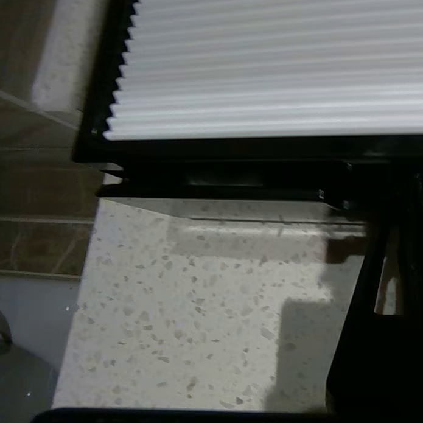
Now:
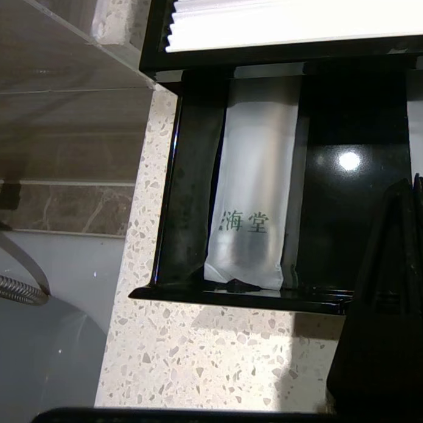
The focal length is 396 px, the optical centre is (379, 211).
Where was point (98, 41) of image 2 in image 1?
[40, 107]
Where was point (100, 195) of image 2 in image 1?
[72, 233]
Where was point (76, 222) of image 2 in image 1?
[45, 262]
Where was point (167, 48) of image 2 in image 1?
[105, 133]
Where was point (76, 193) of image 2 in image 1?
[48, 230]
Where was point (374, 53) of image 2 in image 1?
[343, 154]
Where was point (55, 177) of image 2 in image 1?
[26, 213]
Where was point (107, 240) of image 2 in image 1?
[76, 284]
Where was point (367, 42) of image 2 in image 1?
[336, 139]
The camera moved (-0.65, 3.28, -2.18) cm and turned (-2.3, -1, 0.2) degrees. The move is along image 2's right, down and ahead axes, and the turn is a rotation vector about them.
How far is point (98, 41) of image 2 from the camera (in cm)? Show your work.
Match in image 1: (40, 107)
Lens distortion: small
With the camera's turn undone = (40, 107) rotated by (2.3, 1, -0.2) degrees = (48, 93)
Disparity in y = 93 − 41 = 52 px
Pixels from centre = 93 − 211 = -118 px
Depth = (focal length × move down − pixels from centre × move ahead) ÷ disparity = (396 × 3.28 − (-118) × (-2.18)) ÷ 52 = (1298.88 − 257.24) ÷ 52 = 1041.64 ÷ 52 = 20.0 cm
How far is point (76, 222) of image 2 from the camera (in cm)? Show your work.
Match in image 1: (45, 262)
Lens distortion: too large to triangulate
Estimated depth ≈ 55.2 cm
